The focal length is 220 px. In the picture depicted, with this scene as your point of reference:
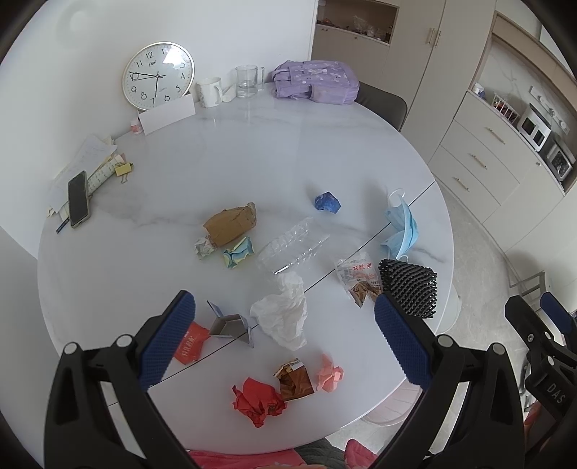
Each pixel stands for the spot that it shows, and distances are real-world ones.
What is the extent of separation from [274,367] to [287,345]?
4.2 cm

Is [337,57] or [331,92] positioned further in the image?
[337,57]

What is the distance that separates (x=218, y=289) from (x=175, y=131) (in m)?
0.533

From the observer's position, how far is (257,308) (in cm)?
33.8

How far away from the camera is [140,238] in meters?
0.389

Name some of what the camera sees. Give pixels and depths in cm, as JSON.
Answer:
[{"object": "tabletop", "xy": [252, 152], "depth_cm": 53.9}]

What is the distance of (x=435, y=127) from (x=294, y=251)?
1928mm

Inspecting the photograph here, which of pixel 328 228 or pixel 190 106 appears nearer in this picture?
pixel 328 228

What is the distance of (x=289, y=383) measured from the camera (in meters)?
0.268

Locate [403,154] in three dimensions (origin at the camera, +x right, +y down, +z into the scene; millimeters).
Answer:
(381, -256, 601)

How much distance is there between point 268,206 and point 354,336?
29.5 centimetres

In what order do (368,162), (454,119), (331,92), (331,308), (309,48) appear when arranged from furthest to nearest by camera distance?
(454,119) > (309,48) > (331,92) > (368,162) > (331,308)

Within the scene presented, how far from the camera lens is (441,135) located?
56.51 inches

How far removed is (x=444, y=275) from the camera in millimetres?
390

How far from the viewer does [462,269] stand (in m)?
1.238

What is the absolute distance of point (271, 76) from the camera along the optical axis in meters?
0.818

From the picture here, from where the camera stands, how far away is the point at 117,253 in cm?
36.6

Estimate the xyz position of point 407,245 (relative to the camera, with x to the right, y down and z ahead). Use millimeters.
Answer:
(234, 21, 376)
